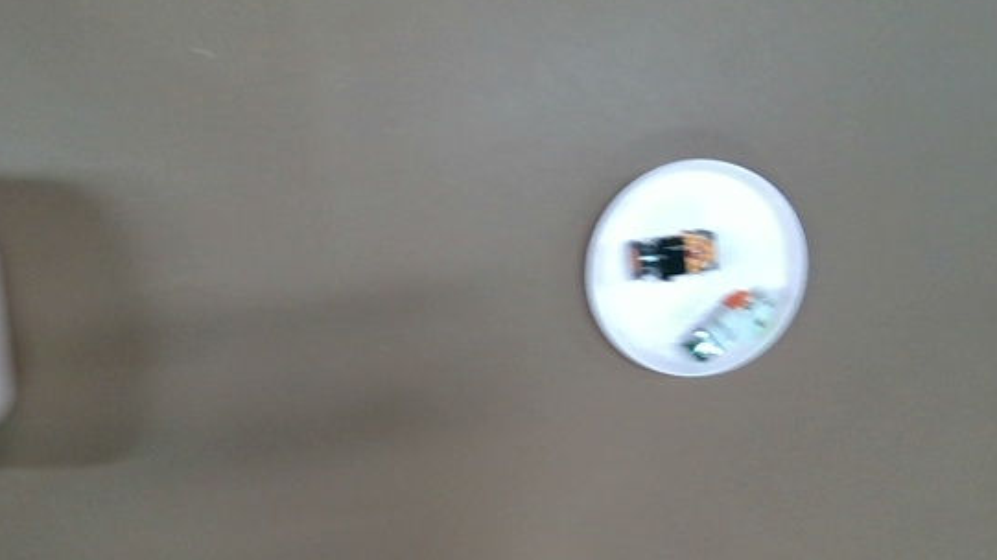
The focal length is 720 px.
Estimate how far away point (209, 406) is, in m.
0.639
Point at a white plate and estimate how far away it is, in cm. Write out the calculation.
Position in the image: (644, 317)
Edge pixels: (586, 268), (806, 268)
Apparent span = 806 - 586 = 220 px
Actual span ≈ 18.9 cm
Distance = focal length * actual span / apparent span = 720 * 18.9 / 220 = 61.9 cm
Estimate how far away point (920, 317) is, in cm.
63.4
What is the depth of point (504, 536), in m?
0.671
